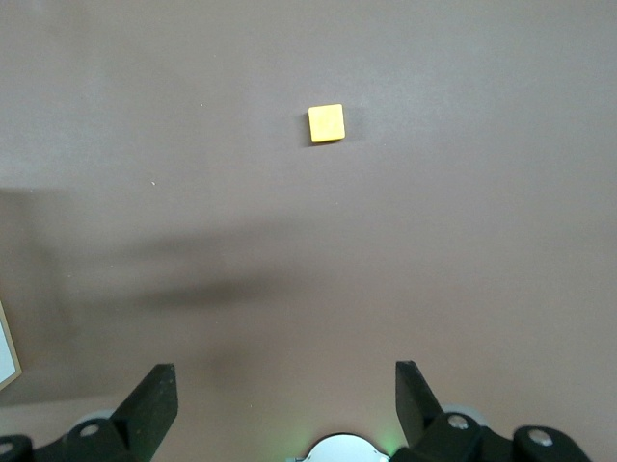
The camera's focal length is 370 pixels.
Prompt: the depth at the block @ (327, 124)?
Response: Around 0.552 metres.

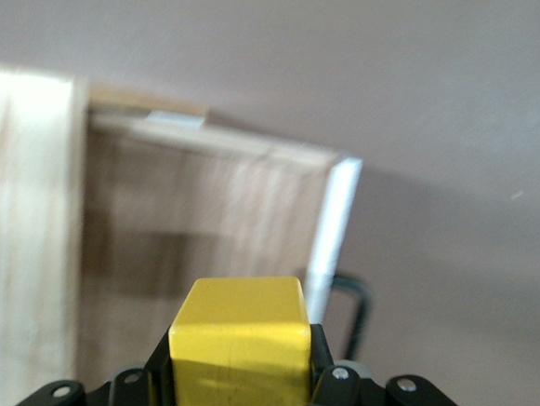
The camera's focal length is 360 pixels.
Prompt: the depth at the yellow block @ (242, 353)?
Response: Around 0.127 metres.

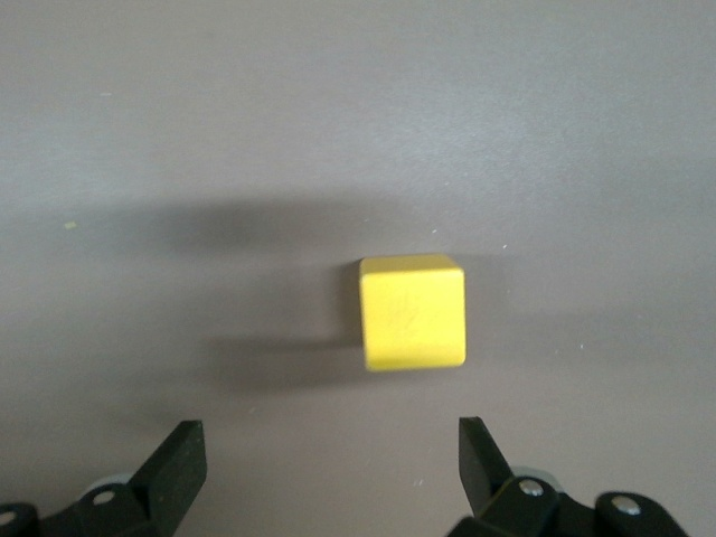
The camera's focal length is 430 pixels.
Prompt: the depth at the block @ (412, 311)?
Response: Around 0.213 metres.

